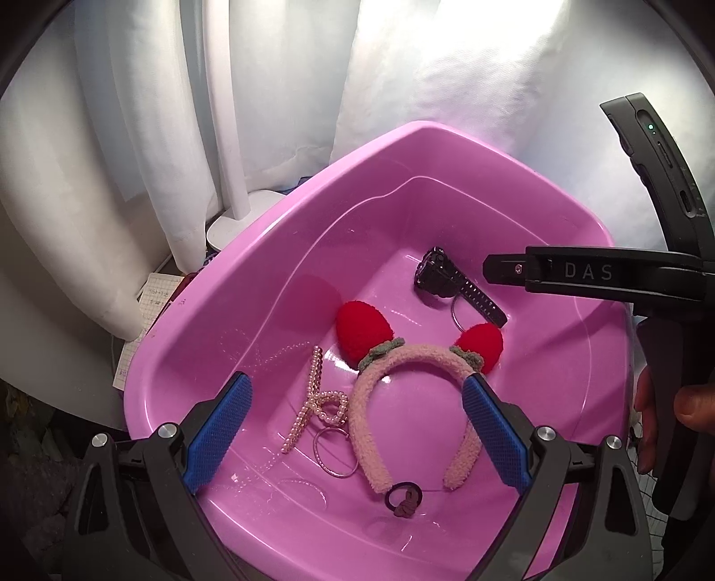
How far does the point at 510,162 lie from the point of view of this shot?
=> 9.0 inches.
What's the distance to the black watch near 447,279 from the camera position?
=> 12.2 inches.
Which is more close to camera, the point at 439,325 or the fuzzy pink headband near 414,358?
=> The fuzzy pink headband near 414,358.
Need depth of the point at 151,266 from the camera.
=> 12.5 inches.
